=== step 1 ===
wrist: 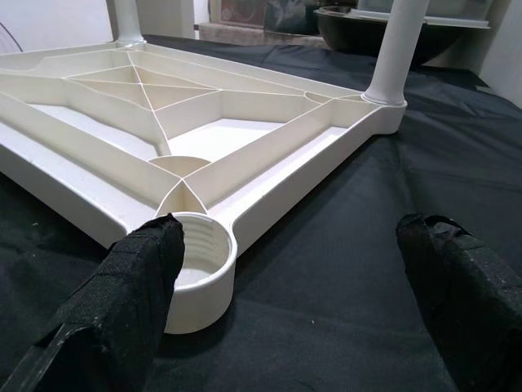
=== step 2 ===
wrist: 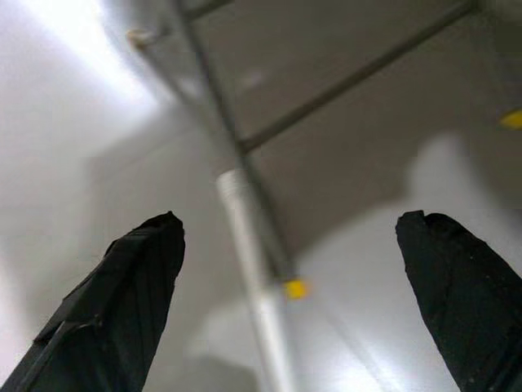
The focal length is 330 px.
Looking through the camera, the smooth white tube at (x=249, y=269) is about 0.502 metres away.
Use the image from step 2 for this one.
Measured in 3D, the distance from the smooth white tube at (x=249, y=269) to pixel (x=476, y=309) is 0.446 metres.
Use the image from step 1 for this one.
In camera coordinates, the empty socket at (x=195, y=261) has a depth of 0.190 metres.
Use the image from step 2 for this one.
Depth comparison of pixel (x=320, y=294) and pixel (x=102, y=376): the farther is pixel (x=320, y=294).
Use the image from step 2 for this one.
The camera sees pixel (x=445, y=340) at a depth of 0.081 metres.
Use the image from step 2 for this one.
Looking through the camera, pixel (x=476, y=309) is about 0.069 metres away.
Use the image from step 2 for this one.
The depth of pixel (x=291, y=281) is 0.503 metres.
